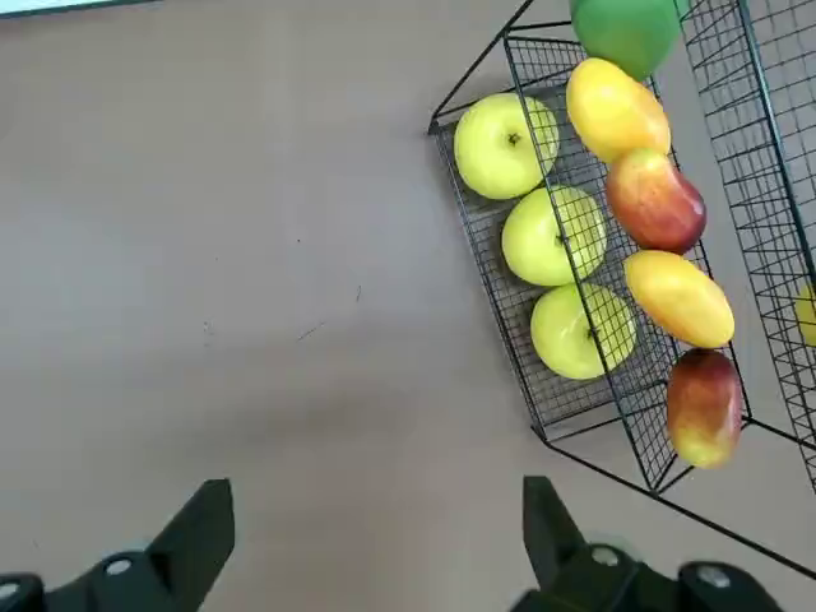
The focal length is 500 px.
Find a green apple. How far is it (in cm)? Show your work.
Location: (494, 147)
Opposite edges: (506, 93), (506, 198)
Span in the image = 198 − 93 = 105 px
Real span ≈ 10.5 cm
Distance from the camera = focal length × real span ÷ span in the image = 500 × 10.5 ÷ 105 = 50.0 cm
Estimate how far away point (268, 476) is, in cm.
62.5
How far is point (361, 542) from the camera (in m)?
0.634
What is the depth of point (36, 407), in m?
0.612
